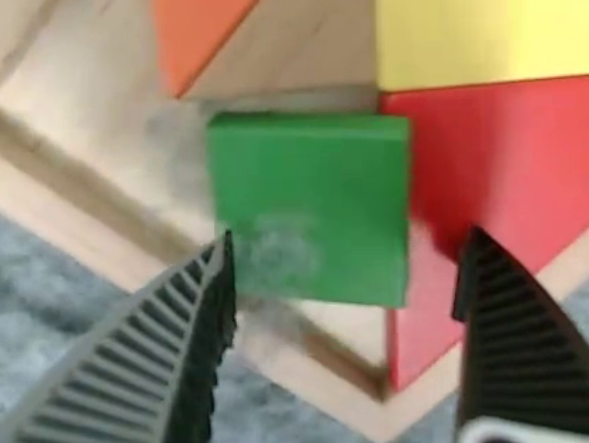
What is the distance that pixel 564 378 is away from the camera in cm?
8.8

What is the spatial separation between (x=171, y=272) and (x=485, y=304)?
0.173 ft

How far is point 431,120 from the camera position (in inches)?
4.53

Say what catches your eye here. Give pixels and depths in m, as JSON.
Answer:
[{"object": "green square", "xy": [307, 203], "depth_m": 0.117}, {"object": "red triangle", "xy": [558, 161], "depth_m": 0.120}]

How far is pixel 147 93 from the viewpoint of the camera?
4.69 inches

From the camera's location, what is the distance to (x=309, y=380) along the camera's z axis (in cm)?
14.6

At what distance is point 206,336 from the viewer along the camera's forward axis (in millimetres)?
106

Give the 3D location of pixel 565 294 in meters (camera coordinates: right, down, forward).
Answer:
(0.057, 0.015, 0.135)

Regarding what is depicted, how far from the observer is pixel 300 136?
0.111 meters

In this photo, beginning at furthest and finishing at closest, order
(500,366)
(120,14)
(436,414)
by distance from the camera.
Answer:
(436,414) → (120,14) → (500,366)

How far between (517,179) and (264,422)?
87 mm

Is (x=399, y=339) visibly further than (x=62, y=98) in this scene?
Yes

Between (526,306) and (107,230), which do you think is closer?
(526,306)

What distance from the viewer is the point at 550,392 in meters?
0.086

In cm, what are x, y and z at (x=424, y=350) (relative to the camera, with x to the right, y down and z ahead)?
(2.8, 2.8, 14.1)

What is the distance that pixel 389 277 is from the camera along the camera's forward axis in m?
0.121

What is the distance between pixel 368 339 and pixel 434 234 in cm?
3.4
